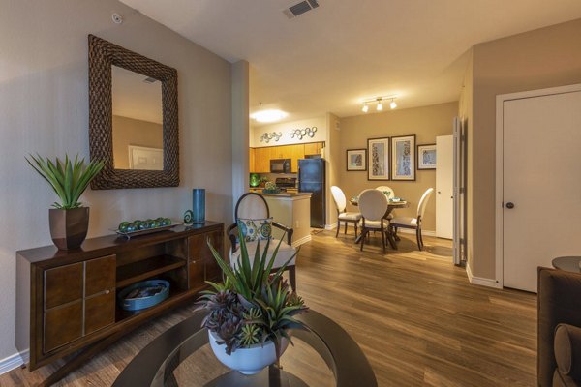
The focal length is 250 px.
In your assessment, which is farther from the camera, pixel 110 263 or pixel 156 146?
pixel 156 146

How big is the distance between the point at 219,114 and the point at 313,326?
2.59 metres

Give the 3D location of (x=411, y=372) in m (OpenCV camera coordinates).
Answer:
(0.74, 1.10, 1.51)

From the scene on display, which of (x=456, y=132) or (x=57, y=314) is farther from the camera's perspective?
(x=456, y=132)

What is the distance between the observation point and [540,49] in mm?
2395

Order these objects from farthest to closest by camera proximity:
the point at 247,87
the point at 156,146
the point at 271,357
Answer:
1. the point at 247,87
2. the point at 156,146
3. the point at 271,357

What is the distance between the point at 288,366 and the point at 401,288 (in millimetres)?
1941

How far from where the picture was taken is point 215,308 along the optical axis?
84 cm

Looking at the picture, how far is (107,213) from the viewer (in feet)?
6.49

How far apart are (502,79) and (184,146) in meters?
3.38

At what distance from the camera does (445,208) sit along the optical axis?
4.60 metres

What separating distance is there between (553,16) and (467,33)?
2.14ft

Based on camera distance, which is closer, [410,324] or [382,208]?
[410,324]

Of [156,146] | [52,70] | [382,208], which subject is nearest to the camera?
[52,70]

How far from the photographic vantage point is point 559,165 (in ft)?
7.70

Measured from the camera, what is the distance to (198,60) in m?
2.70

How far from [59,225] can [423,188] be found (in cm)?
541

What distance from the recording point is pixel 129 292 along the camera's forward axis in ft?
6.56

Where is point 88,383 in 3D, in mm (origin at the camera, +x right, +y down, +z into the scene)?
(-1186, 1117, 1439)

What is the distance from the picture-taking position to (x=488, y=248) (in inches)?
105

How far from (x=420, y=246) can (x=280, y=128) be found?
432cm

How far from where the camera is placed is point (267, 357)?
840 millimetres

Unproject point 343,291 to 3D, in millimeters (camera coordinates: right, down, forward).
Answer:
(556, 1035, 2582)
